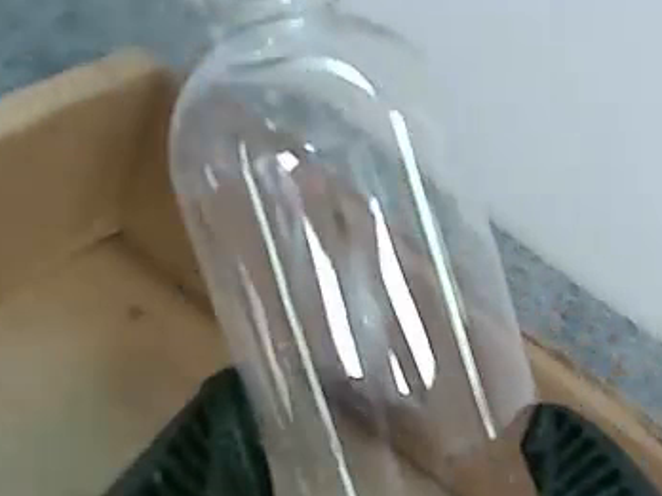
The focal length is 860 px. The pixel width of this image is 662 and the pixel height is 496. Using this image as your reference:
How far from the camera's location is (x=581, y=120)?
268 mm

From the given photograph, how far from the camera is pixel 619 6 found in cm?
24.3

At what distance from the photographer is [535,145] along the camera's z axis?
11.05 inches

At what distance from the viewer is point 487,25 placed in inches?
10.51

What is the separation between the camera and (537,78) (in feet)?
0.881

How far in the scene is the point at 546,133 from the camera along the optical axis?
27.6 cm

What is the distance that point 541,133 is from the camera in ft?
0.911

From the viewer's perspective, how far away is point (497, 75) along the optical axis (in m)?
0.274

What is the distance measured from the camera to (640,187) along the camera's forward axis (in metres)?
0.271
